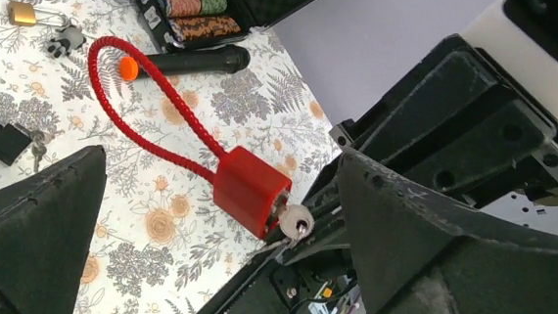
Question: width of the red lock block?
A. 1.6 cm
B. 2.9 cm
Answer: B

